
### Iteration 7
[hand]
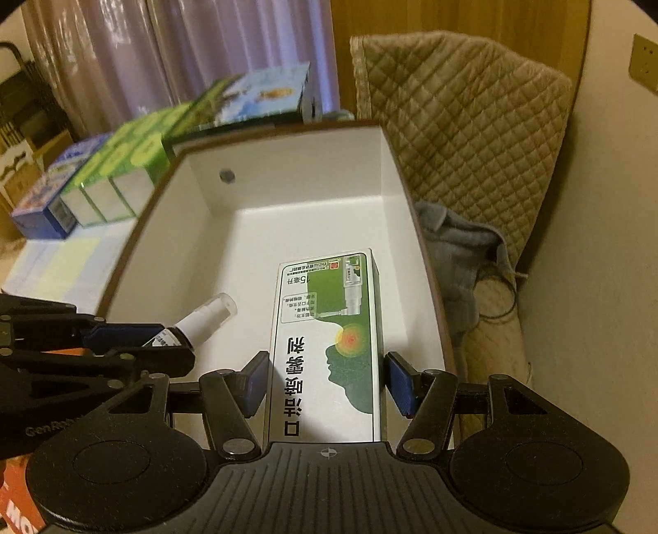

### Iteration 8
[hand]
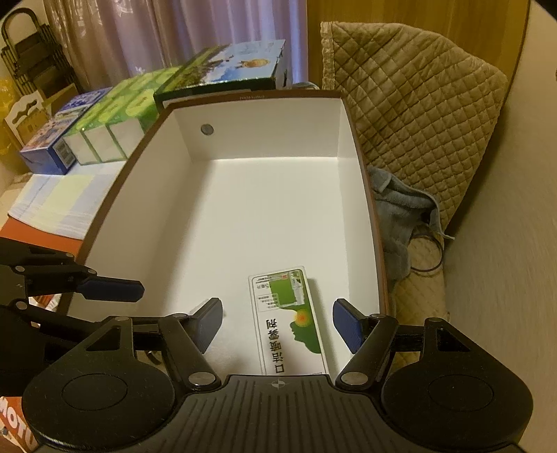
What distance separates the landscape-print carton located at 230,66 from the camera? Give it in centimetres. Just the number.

36.1

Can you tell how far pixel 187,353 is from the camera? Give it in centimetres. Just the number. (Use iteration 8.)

6.9

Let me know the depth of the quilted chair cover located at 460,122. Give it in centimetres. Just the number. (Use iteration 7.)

45.6

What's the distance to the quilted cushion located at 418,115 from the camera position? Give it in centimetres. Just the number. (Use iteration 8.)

45.0

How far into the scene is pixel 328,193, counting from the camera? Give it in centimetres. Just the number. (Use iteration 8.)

34.9

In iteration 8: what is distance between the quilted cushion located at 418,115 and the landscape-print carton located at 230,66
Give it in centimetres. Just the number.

39.1

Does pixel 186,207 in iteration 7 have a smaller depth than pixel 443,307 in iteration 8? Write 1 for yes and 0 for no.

1

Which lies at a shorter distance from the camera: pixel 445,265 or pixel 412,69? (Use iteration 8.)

pixel 412,69

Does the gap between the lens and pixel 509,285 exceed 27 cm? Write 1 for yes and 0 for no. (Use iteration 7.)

1

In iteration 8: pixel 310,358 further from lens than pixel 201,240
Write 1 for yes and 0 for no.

0

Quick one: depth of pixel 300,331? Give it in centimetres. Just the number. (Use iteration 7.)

13.3

